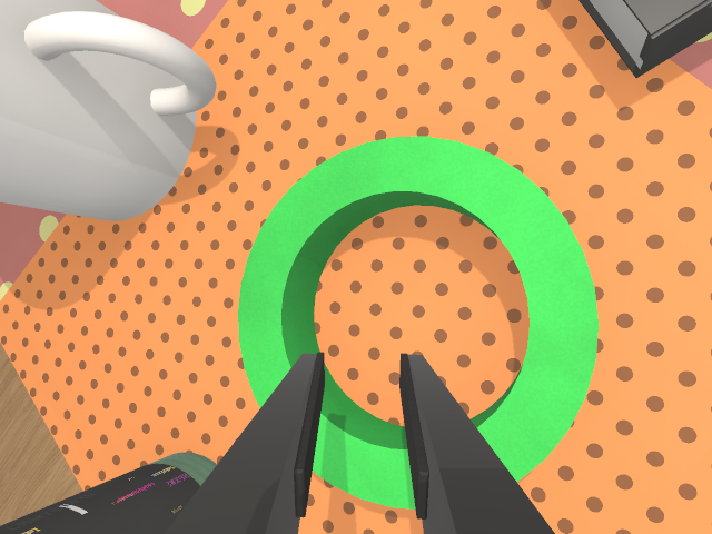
Prompt: Tell me the distance from the camera to the point at 411,264. [millimeters] Leave out the unit.
Response: 168

Prompt: Depth of the point at 85,0 from the viewer? [millimeters] Leave out the unit.
Response: 165

Prompt: Measure how far the point at 411,264 and the mug at pixel 94,109 are from each other. [millimeters] Leave out the unit.
Response: 118

Prompt: Give me the depth of the point at 573,169. [millimeters] Leave out the unit.
Response: 151

Prompt: Estimate how far from the lens the mug at pixel 94,109 is. [millimeters] Leave out the unit.
Response: 161

Prompt: please estimate depth for the point at 16,353
[millimeters] Leave out the unit.
Response: 237

Prompt: Need the farther of the point at 354,6 and the point at 71,238 from the camera.
Response: point at 71,238

Prompt: the point at 94,98 further than 80 millimetres from cam
(yes/no)
Response: Yes

